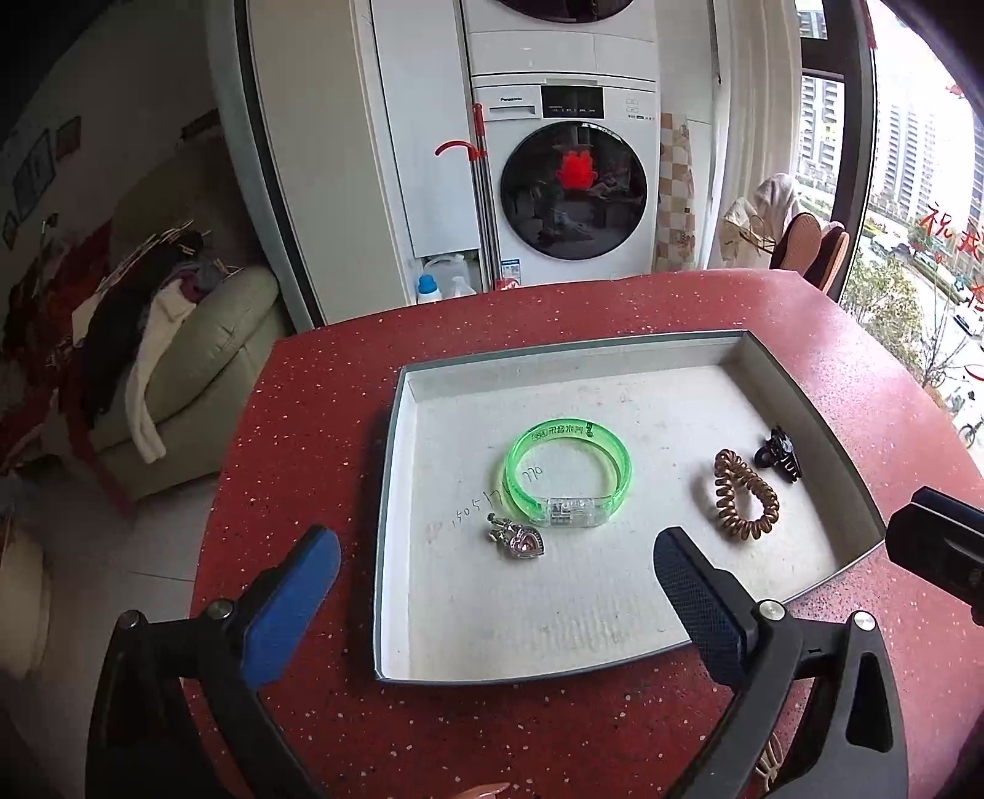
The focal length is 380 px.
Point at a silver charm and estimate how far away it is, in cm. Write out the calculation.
Pixel: (521, 539)
Endpoints: (490, 530), (543, 549)
Apparent size = √((543 - 490)² + (549 - 530)²) = 56 px
Real size ≈ 3.1 cm
Distance = focal length · real size / apparent size = 380 · 3.1 / 56 = 21.0 cm
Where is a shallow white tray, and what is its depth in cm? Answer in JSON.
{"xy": [462, 611], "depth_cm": 17.8}
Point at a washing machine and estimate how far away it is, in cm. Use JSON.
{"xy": [572, 145], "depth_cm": 93.3}
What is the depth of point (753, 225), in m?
0.78
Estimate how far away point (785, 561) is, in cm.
16.6
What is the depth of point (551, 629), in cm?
16.6
